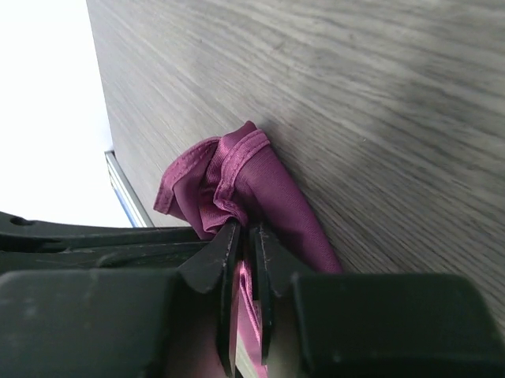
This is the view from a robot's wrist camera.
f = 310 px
Verify: TCP axis passes within 1.5 cm of the fabric at pixel column 230, row 176. Return a boolean. False
Depth estimate for the fabric at pixel column 230, row 176, please. Report lengths in cm. The fabric at pixel column 230, row 176 is at a depth of 12.9 cm.
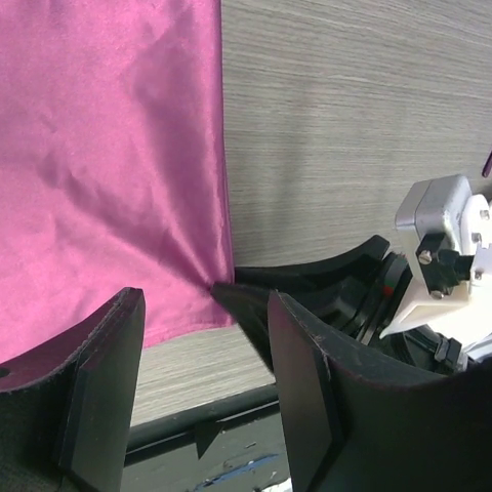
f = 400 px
Verify: TCP axis passes within 4 cm of the fabric at pixel column 54, row 161. Return a boolean. False
Depth estimate for the fabric at pixel column 54, row 161, please. Report lengths in cm. The fabric at pixel column 54, row 161 is at a depth of 22.6 cm.
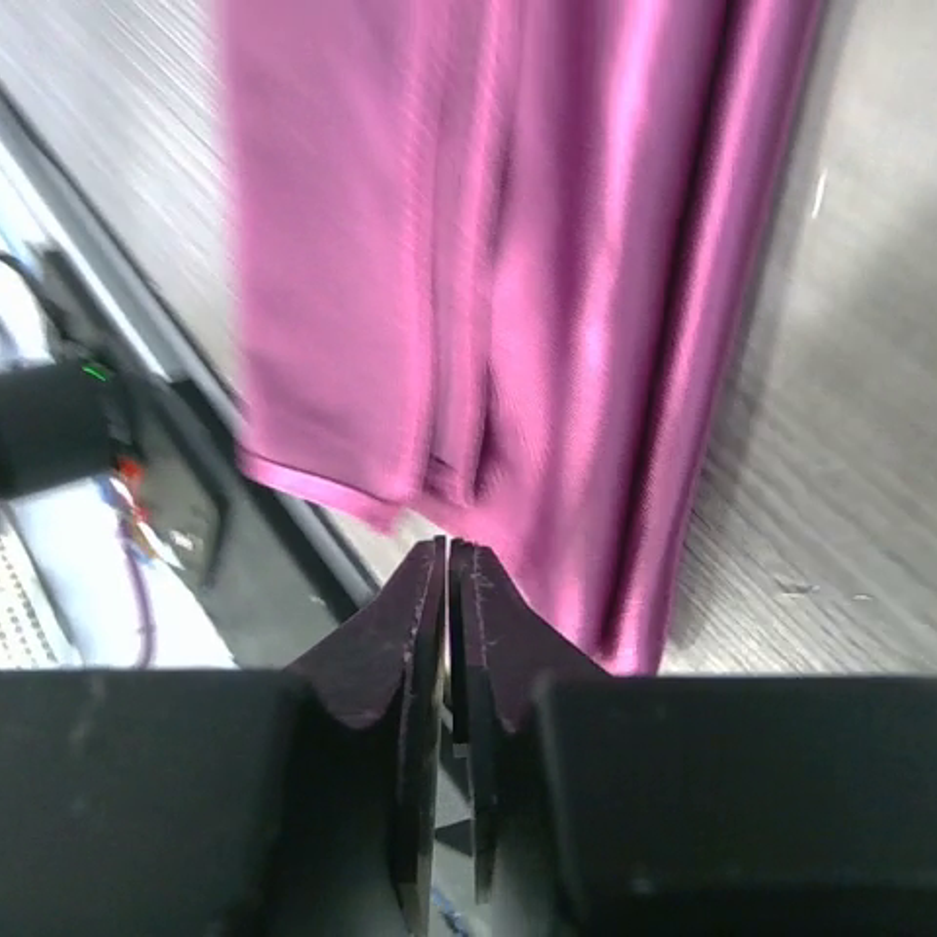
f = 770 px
Depth estimate for the fabric at pixel column 502, row 200, please. Report lengths in cm. The fabric at pixel column 502, row 200 is at a depth of 16.0 cm.
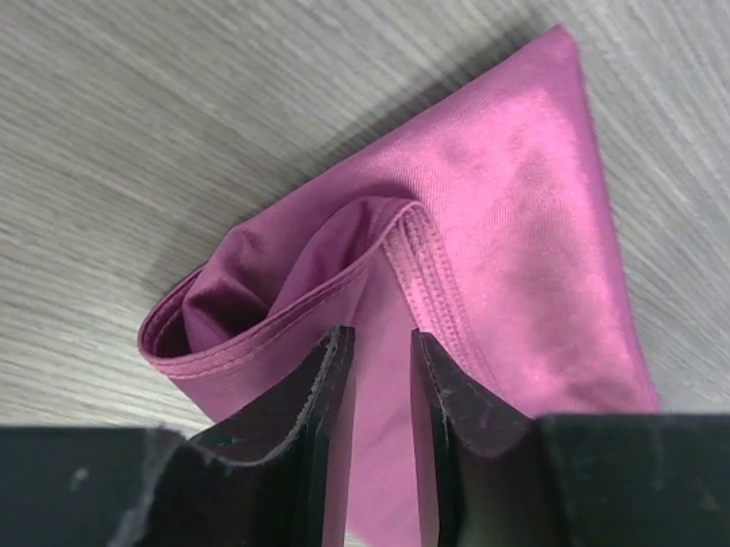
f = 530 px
Depth estimate for the fabric at pixel column 464, row 231, please. Report lengths in cm. The fabric at pixel column 464, row 231 is at a depth of 18.4 cm.
